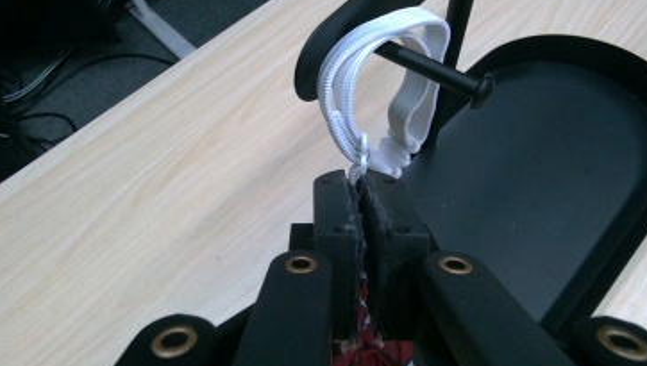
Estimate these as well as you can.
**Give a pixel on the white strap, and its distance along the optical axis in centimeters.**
(379, 79), 35.4 cm

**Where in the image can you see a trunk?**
Not in frame

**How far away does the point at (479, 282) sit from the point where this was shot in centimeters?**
6.6

